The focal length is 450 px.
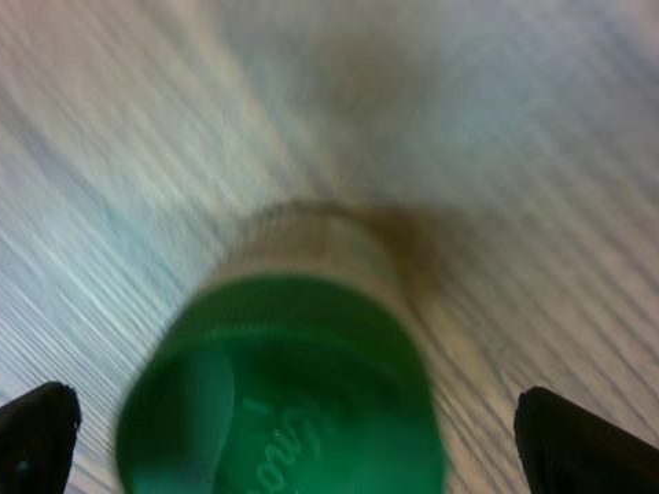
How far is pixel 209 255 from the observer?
161 mm

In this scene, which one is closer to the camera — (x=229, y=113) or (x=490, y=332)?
(x=229, y=113)

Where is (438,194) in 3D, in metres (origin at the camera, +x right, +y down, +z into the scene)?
(0.036, -0.018, 0.152)

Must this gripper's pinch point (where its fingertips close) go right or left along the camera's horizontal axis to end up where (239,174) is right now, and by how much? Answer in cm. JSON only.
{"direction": "left", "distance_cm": 2.6}

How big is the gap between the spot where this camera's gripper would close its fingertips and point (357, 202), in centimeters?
7.8

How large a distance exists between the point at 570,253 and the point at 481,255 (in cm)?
3.0

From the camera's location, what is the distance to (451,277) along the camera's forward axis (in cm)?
16.1

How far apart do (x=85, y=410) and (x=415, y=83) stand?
0.608 ft

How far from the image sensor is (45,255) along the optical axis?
6.44 inches

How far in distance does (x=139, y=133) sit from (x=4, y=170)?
0.054 metres

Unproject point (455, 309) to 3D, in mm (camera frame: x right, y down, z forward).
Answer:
(45, 23, 165)

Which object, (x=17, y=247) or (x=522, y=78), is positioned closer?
(x=522, y=78)

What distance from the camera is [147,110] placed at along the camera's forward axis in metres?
0.146

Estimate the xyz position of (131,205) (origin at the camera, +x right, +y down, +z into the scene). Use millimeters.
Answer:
(-72, -15, 156)

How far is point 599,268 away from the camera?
15.8cm

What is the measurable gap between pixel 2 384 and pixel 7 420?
14.8 cm

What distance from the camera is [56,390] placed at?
0.082 m

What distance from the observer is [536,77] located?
5.50 inches

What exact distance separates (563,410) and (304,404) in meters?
0.049

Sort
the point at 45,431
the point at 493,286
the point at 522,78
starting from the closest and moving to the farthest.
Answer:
the point at 45,431
the point at 522,78
the point at 493,286

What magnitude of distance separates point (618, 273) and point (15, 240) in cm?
22.0

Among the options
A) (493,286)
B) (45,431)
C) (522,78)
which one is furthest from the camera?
(493,286)

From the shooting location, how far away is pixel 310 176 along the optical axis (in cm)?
15.1

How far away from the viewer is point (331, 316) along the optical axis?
9.7cm

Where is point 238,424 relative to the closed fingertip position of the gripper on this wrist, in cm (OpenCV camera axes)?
(-1.3, 0.2, -0.4)

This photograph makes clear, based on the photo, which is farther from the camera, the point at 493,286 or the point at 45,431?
the point at 493,286

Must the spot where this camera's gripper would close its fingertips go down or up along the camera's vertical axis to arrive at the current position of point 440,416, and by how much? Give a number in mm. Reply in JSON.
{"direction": "down", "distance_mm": 33}
